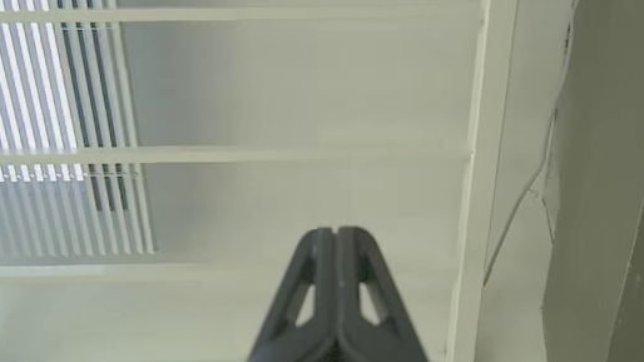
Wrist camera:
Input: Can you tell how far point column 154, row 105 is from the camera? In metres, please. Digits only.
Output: 1.099
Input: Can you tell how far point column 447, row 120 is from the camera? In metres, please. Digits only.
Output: 1.122
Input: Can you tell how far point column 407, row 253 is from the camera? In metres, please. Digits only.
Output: 1.207
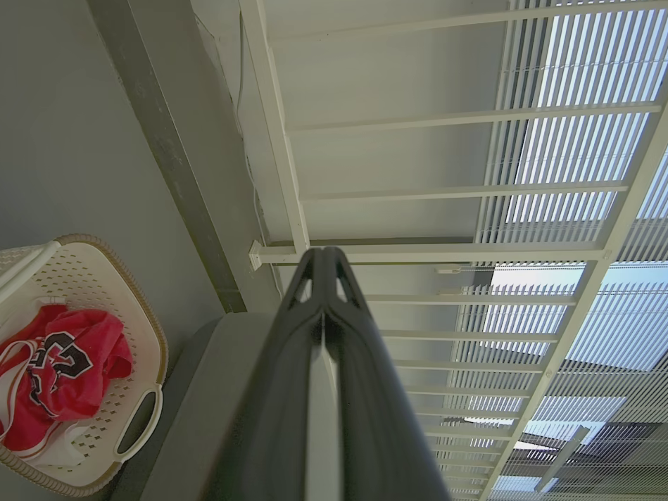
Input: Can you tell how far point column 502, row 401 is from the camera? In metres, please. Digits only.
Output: 1.425
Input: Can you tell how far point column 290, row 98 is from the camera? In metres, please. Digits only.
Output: 0.983
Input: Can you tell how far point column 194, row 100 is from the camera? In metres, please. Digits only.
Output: 0.734
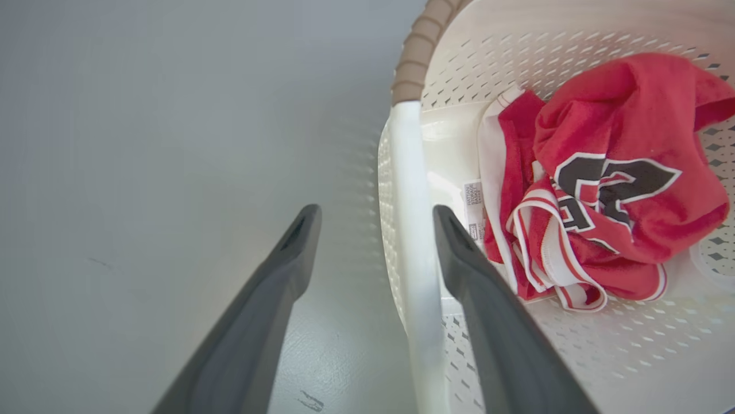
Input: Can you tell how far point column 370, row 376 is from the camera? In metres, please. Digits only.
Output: 0.215
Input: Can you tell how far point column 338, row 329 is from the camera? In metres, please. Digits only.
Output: 0.217
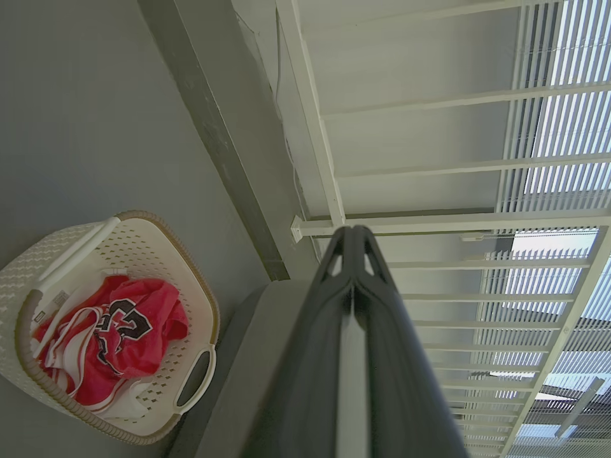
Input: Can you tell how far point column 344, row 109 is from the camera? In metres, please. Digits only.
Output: 0.784
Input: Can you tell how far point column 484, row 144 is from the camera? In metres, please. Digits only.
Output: 0.973
